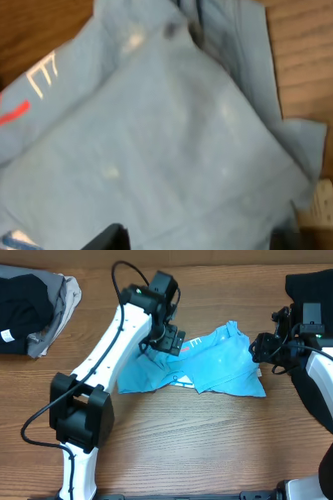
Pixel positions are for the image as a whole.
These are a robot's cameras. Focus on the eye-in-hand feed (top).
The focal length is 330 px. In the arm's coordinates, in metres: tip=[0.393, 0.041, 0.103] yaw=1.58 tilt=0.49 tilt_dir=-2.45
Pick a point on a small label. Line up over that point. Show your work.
Small label: at (320, 207)
Spot straight below the gripper: (254, 175)
Offset right in the image ≈ 0.037 m
Offset up in the image ≈ -0.020 m
Image right, in the arm's axes = (cos(yaw), sin(yaw)) = (cos(1.58), sin(1.58)) = (-0.009, 1.000)
Image up, in the arm's axes = (-sin(yaw), cos(yaw)) = (-1.000, -0.009)
Move = offset right * image right + offset up * image up = 0.037 * (-0.009, 1.000) + (-0.020) * (-1.000, -0.009) = (0.020, 0.037) m
Target = tip + move = (0.393, 0.041) + (0.020, 0.037) = (0.413, 0.078) m
Length of the move = sqrt(0.020^2 + 0.037^2) = 0.042 m
Lined up to begin with (within 0.02 m)? 0.042 >= 0.02, so no
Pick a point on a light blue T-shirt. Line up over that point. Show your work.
Light blue T-shirt: at (180, 134)
Spot straight below the gripper: (254, 175)
Offset right in the image ≈ -0.041 m
Offset up in the image ≈ 0.022 m
Image right, in the arm's axes = (cos(yaw), sin(yaw)) = (cos(1.58), sin(1.58)) = (-0.009, 1.000)
Image up, in the arm's axes = (-sin(yaw), cos(yaw)) = (-1.000, -0.009)
Move = offset right * image right + offset up * image up = -0.041 * (-0.009, 1.000) + 0.022 * (-1.000, -0.009) = (-0.022, -0.041) m
Target = tip + move = (0.393, 0.041) + (-0.022, -0.041) = (0.371, 0.000) m
Length of the move = sqrt((-0.022)^2 + (-0.041)^2) = 0.047 m
Lined up to begin with (within 0.02 m)? 0.047 >= 0.02, so no
